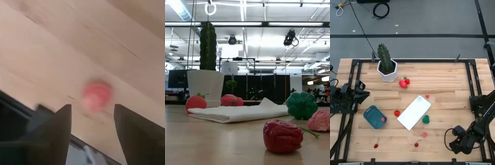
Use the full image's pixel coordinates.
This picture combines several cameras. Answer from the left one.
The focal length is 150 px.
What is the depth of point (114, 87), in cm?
15.6
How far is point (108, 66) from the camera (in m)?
0.145
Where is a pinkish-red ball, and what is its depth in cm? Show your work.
Pixel: (97, 97)
Edges: (93, 112), (99, 82)
Size in pixels = √((99 − 93)² + (112 − 82)²) = 31 px
Real size ≈ 3.3 cm
Depth = focal length × real size / size in pixels = 150 × 3.3 / 31 = 16.0 cm
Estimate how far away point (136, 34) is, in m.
0.125
